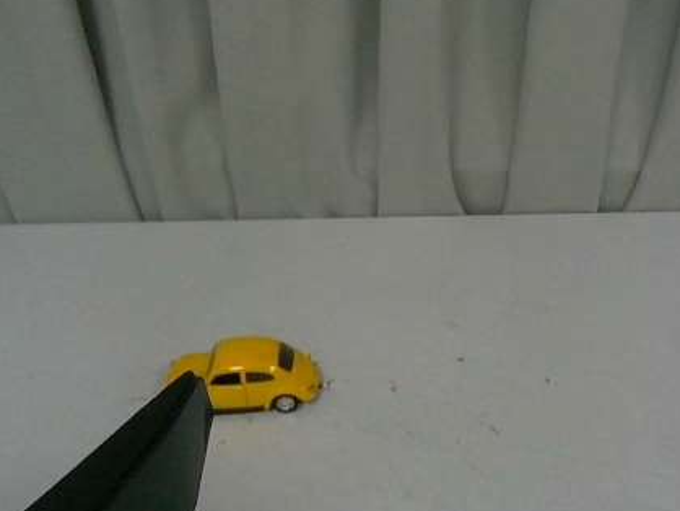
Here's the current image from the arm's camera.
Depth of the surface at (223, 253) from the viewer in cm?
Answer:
About 66.0 centimeters.
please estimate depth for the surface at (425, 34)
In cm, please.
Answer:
Roughly 53.0 centimeters.
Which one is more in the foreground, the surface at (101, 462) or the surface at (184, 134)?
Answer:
Closer: the surface at (101, 462)
